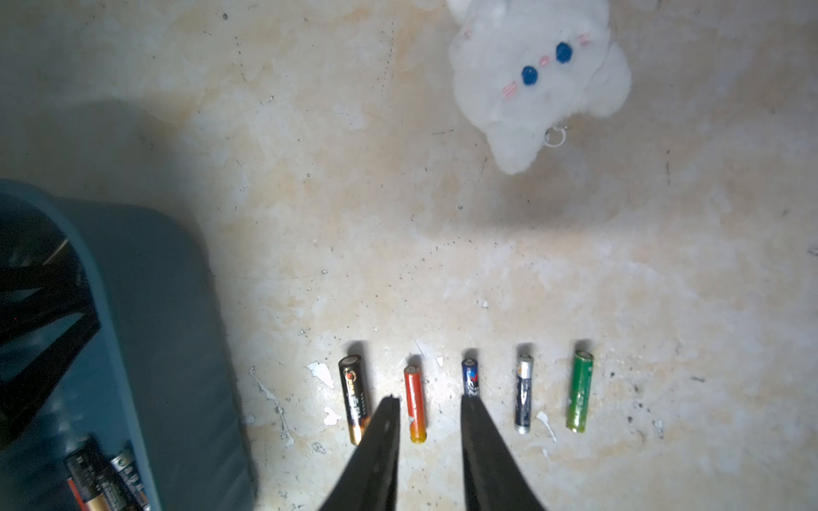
<question>Along the direction of approach, how far does the green battery located at (x=583, y=359) lie ahead of the tips in mm?</question>
<answer>~57 millimetres</answer>
<question>L/R offset to the white plush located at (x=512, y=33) from the tips in mm?</question>
<answer>34 millimetres to the right</answer>
<question>how far left or right do the fingers have to go to be in line with the green battery located at (x=583, y=359)
Answer in mm.</question>
<answer>88 millimetres to the right</answer>
<question>Check: the gold-tipped battery located at (x=353, y=386) lies to the left of the end effector? (Y/N)</question>
<answer>Y</answer>
<question>How much approach distance remains between the fingertips and the gold-tipped battery located at (x=353, y=386) in mm?</question>
<answer>~57 millimetres</answer>
<question>Is the orange battery located at (x=413, y=377) within 20 millimetres of the gripper's line of approach? (Y/N)</question>
<answer>N</answer>
<question>To aim straight at the white plush, how far up or down in the end effector's frame should the gripper travel in mm?</question>
<answer>110 millimetres up</answer>
